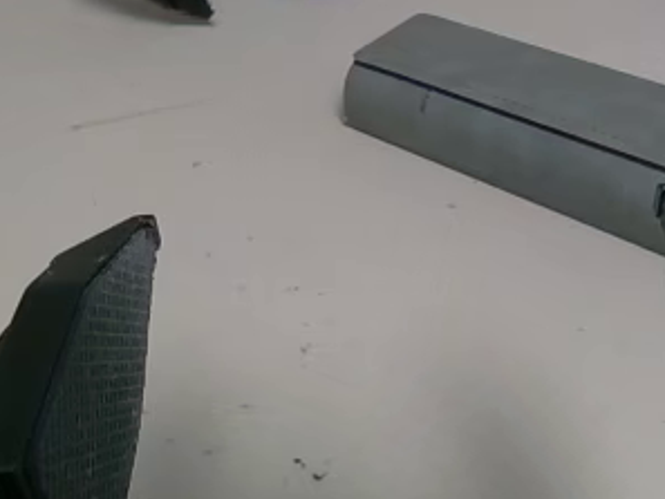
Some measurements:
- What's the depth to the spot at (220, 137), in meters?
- Approximately 0.328 m.
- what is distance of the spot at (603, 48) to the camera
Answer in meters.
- It's roughly 0.371 m from the lens.
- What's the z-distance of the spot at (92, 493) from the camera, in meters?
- Roughly 0.098 m.
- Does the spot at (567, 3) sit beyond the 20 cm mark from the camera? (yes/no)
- yes
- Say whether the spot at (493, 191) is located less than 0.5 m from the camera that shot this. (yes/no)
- yes
